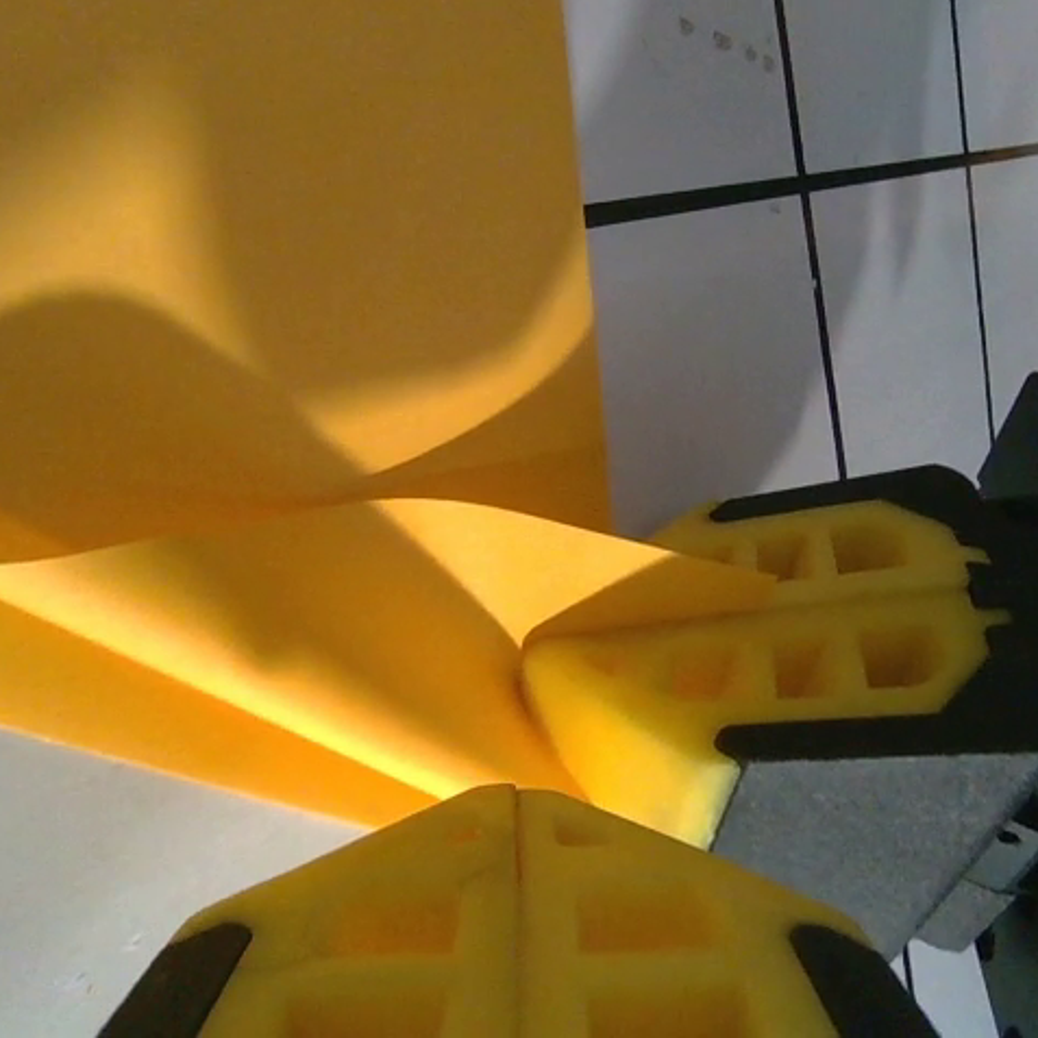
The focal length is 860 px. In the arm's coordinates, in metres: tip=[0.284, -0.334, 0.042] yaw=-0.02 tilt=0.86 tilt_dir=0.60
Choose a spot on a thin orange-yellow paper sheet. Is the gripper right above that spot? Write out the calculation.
Thin orange-yellow paper sheet: pixel (201, 386)
Going straight down, the gripper lands at: (355, 775)
Gap right in the image ≈ -0.020 m
Gap up in the image ≈ 0.051 m
Image right, in the arm's axes = (cos(yaw), sin(yaw)) = (cos(-0.02), sin(-0.02)) = (1.000, -0.020)
Image up, in the arm's axes = (-sin(yaw), cos(yaw)) = (0.020, 1.000)
Move = gap right × image right + gap up × image up = -0.020 × (1.000, -0.020) + 0.051 × (0.020, 1.000) = (-0.019, 0.051) m
New position = tip + move = (0.284, -0.334) + (-0.019, 0.051) = (0.265, -0.283) m
Length of the move = √((-0.019)² + 0.051²) = 0.054 m
Lined up (within 0.02 m)? 0.054 ≥ 0.02, so no
